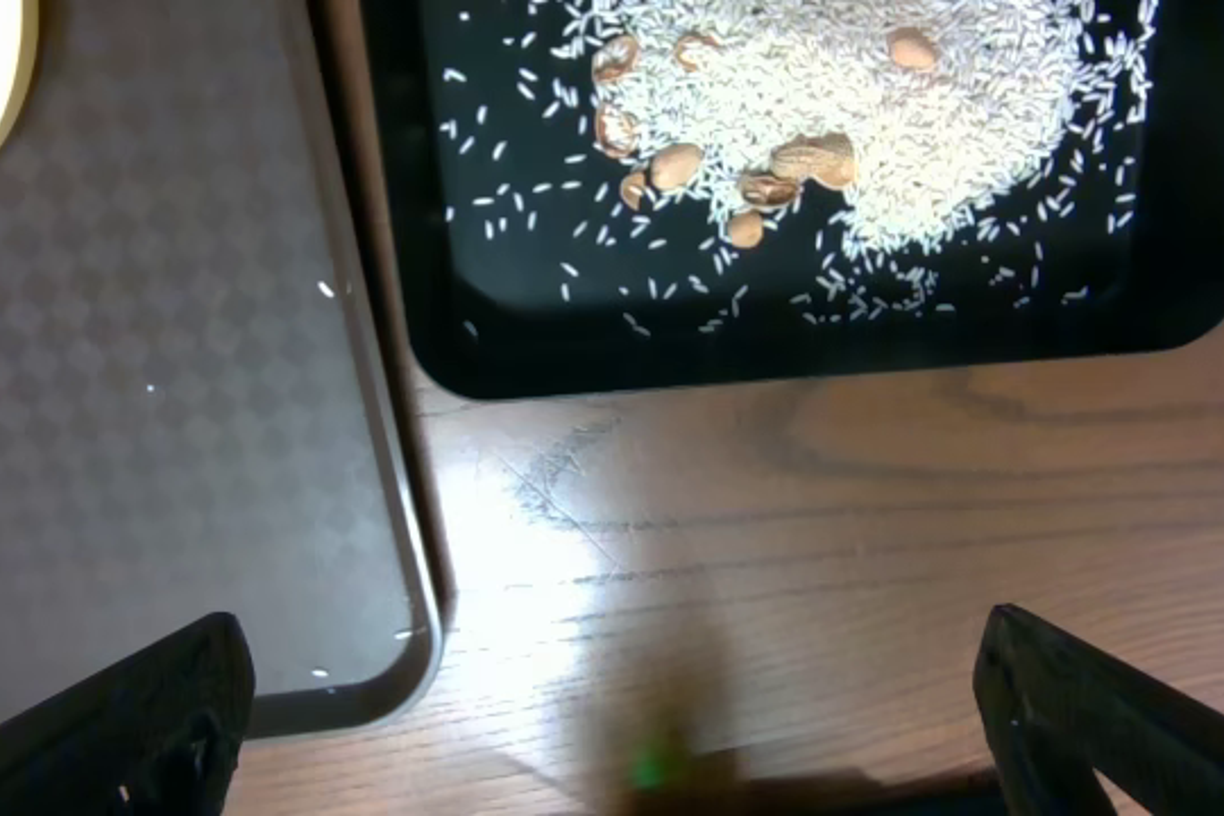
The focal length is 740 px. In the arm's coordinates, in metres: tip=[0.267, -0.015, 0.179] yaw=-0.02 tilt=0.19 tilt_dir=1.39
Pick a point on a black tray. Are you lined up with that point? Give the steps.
Black tray: at (1161, 270)
Going straight down, the gripper lands at: (586, 398)
Gap right in the image ~ 0.208 m
Gap up in the image ~ 0.041 m
Image right, in the arm's axes = (cos(yaw), sin(yaw)) = (cos(-0.02), sin(-0.02)) = (1.000, -0.020)
Image up, in the arm's axes = (-sin(yaw), cos(yaw)) = (0.020, 1.000)
Move = gap right * image right + gap up * image up = 0.208 * (1.000, -0.020) + 0.041 * (0.020, 1.000) = (0.209, 0.037) m
Target = tip + move = (0.267, -0.015) + (0.209, 0.037) = (0.476, 0.022) m
Distance to move = sqrt(0.209**2 + 0.037**2) = 0.212 m
Lined up (within 0.02 m)? 0.212 >= 0.02, so no
